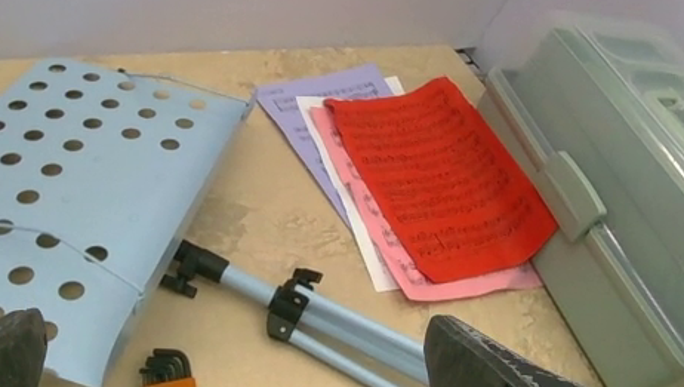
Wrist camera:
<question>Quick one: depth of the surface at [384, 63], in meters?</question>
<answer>Around 0.976 meters</answer>
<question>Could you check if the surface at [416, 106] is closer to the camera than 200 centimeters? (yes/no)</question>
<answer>Yes</answer>
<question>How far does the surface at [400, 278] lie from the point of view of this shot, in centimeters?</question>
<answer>Around 69.7 centimeters</answer>
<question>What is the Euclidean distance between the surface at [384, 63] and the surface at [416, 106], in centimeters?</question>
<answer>Around 11.1 centimeters</answer>
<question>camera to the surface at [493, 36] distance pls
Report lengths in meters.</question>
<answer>Around 1.097 meters</answer>
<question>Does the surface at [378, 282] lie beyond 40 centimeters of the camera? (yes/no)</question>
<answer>Yes</answer>
